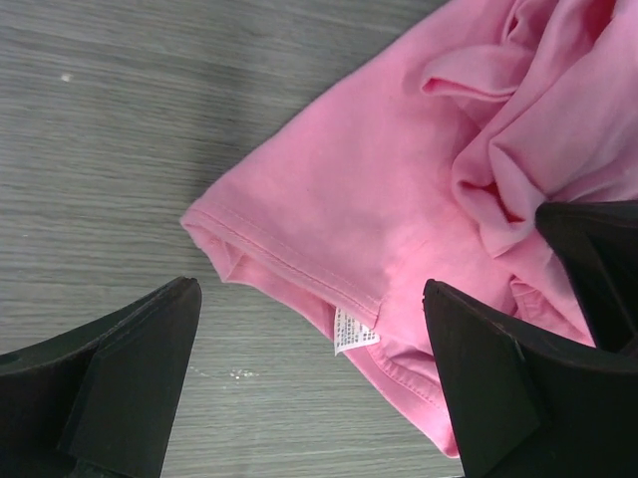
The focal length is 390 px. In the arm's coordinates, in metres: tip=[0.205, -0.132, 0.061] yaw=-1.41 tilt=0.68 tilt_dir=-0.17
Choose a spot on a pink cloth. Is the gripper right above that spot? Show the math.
Pink cloth: pixel (413, 174)
Where the gripper would land: (291, 260)
Offset right in the image ≈ 0.062 m
Offset up in the image ≈ 0.040 m
Image right, in the arm's axes = (cos(yaw), sin(yaw)) = (cos(-1.41), sin(-1.41)) = (0.160, -0.987)
Image up, in the arm's axes = (-sin(yaw), cos(yaw)) = (0.987, 0.160)
Move = offset right * image right + offset up * image up = 0.062 * (0.160, -0.987) + 0.040 * (0.987, 0.160) = (0.049, -0.055) m
Target = tip + move = (0.205, -0.132) + (0.049, -0.055) = (0.254, -0.187) m
Distance to move = sqrt(0.049^2 + (-0.055)^2) = 0.074 m
Lined up (within 0.02 m)? 0.074 >= 0.02, so no
